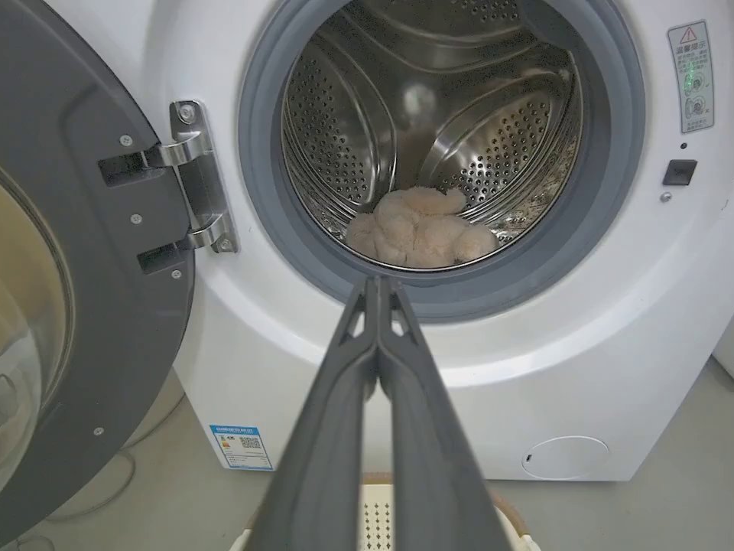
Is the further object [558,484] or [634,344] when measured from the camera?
[558,484]

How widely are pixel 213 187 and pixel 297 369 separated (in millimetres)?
223

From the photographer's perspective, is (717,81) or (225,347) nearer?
(717,81)

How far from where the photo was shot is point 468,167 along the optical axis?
0.687 meters

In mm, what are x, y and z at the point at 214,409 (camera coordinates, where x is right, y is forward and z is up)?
(-203, 503, -177)

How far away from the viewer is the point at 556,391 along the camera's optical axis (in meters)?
0.424

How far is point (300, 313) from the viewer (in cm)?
42.6

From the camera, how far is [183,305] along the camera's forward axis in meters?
0.340

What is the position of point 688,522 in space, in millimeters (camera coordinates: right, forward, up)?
(456, 491, -353)

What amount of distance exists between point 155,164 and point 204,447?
539mm

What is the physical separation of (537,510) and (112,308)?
23.40 inches

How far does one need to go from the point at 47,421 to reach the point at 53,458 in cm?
4.2

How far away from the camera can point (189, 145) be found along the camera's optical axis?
0.308 m

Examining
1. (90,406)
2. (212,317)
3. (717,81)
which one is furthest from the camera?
(212,317)

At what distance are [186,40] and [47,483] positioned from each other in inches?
15.38

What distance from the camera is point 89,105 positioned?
244 millimetres

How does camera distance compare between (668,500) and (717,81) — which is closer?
(717,81)

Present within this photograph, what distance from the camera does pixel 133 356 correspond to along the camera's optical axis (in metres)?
0.330

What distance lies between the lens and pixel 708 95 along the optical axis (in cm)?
26.2

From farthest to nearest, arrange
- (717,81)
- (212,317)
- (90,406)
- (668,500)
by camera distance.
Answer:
(668,500)
(212,317)
(90,406)
(717,81)

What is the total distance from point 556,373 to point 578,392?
0.146 feet

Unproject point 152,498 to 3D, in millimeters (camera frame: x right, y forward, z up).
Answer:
(-336, 590, -349)

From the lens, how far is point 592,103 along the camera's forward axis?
0.304 meters
